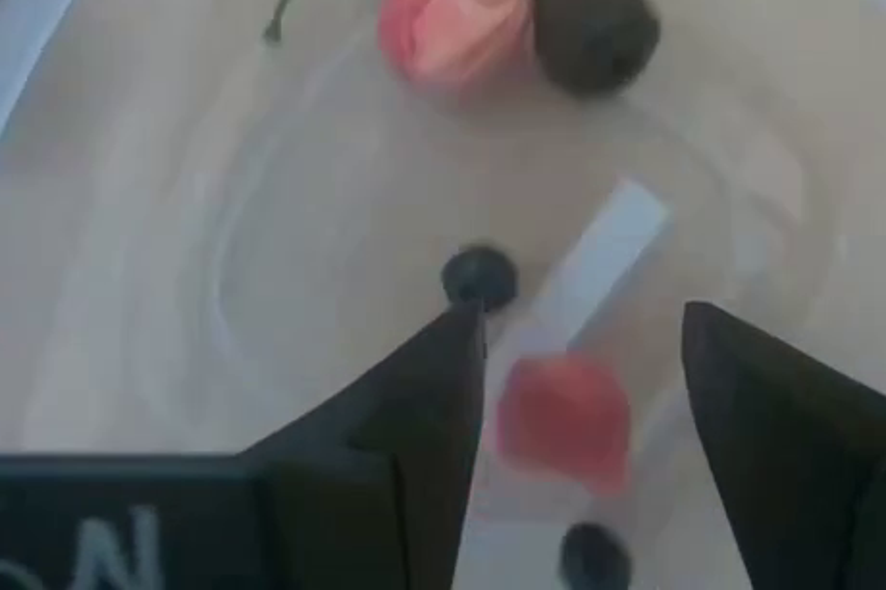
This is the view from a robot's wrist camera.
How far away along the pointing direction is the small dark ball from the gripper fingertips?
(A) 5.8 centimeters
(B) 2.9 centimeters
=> B
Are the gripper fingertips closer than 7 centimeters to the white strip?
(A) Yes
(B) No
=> A
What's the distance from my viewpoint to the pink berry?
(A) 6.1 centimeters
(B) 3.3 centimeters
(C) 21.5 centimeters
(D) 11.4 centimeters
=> D
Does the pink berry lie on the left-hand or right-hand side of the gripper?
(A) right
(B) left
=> B
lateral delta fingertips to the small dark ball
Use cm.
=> Left 1.9 centimeters
